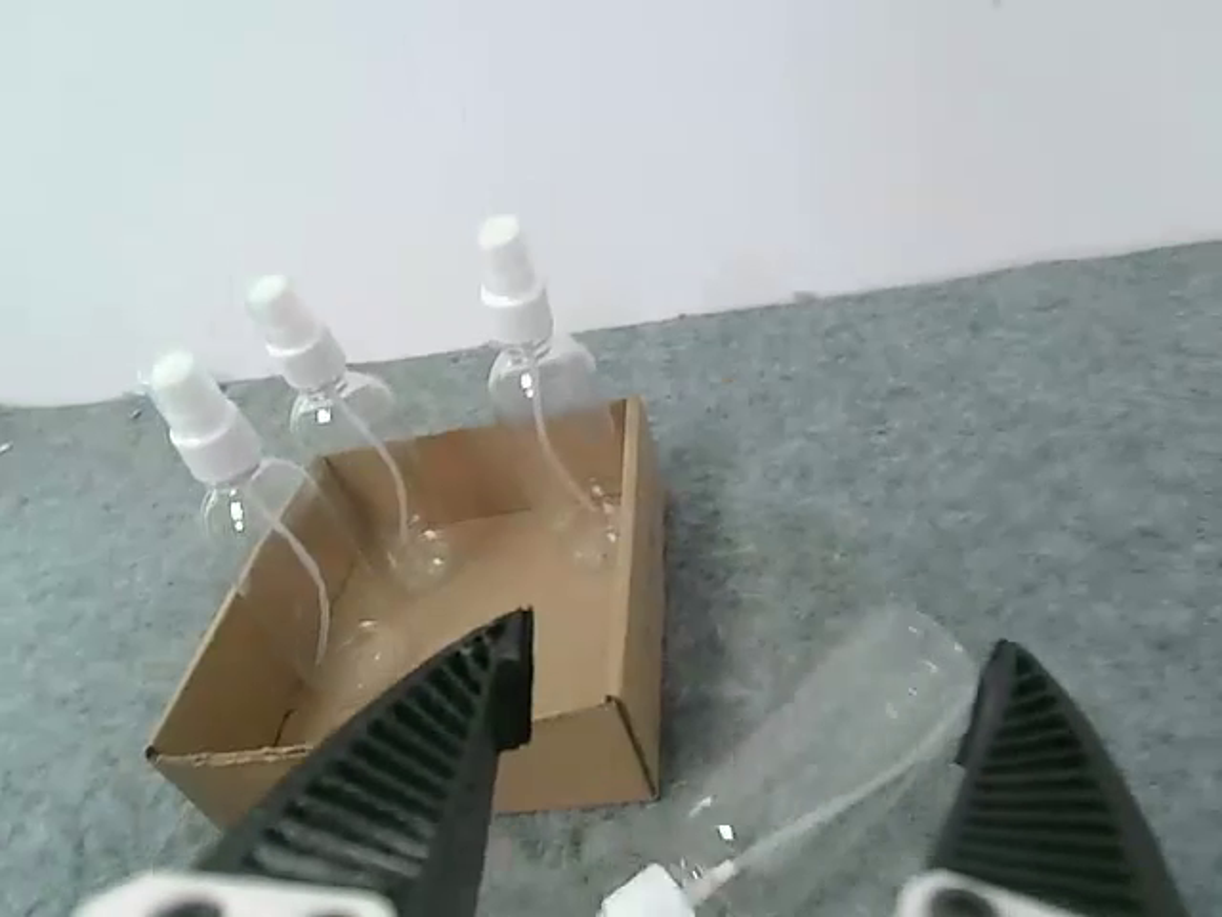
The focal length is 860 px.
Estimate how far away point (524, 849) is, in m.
0.316
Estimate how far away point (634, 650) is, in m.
0.320
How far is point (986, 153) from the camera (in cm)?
47.5
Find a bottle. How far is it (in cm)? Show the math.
Position in the image: (340, 409)
Opposite edges: (315, 455), (394, 396)
Span in pixels = √((394 − 315)² + (455 − 396)²) = 99 px
Real span ≈ 4.5 cm
Depth = focal length × real span ÷ span in pixels = 860 × 4.5 ÷ 99 = 39.1 cm
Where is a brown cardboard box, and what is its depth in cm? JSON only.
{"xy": [239, 721], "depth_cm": 36.2}
